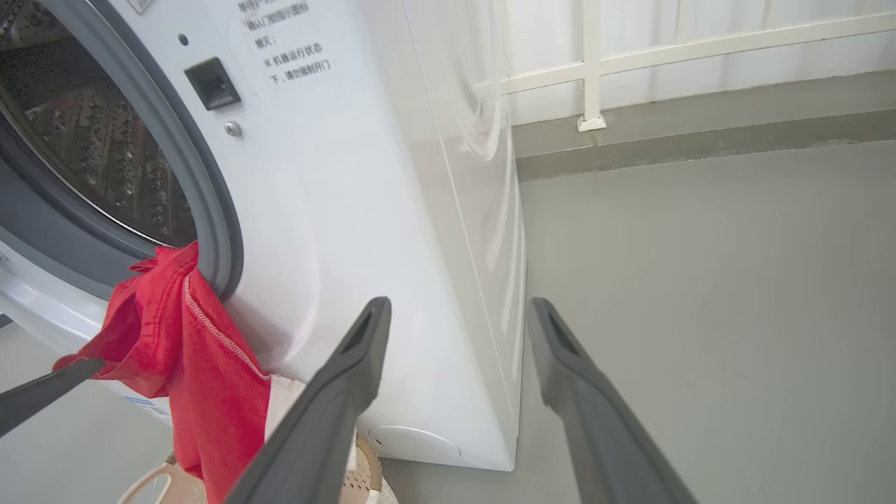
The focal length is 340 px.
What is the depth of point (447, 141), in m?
0.207
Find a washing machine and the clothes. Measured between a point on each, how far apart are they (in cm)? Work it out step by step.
Washing machine: at (350, 176), depth ~ 16.8 cm
Clothes: at (197, 365), depth ~ 29.4 cm
Difference across the image ~ 21.2 cm
Depth difference = 29.4 - 16.8 = 12.6 cm
Distance = sqrt(difference across the image**2 + depth difference**2) = sqrt(21.2**2 + 12.6**2) = 24.7 cm
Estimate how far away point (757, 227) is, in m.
0.627
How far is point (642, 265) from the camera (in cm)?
63.5
